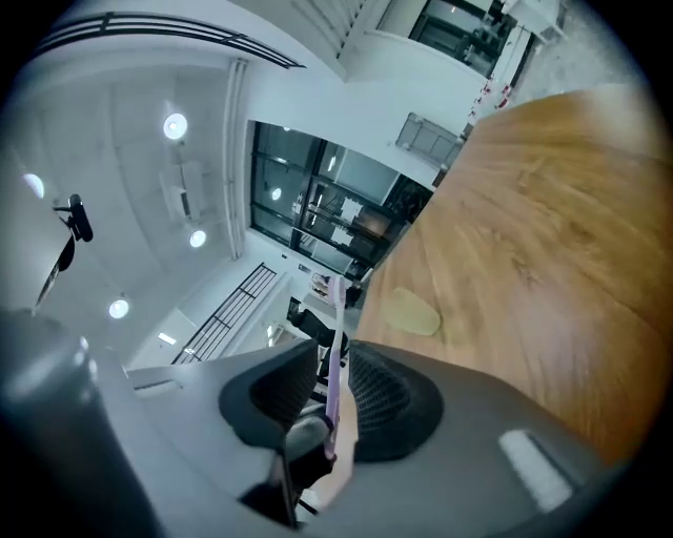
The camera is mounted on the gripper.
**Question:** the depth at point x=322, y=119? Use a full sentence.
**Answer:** Point x=322, y=119 lies at roughly 2.10 meters from the camera.

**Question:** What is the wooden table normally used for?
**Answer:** A table is normally used as a flat surface on which to place objects or carry out work.

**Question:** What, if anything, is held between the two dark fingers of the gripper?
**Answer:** The gripper is holding a slender, pale purple or pink object that resembles a toothbrush.

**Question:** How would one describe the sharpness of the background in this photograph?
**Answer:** The background is somewhat soft and lacks fine detail, although its main structures remain recognisable.

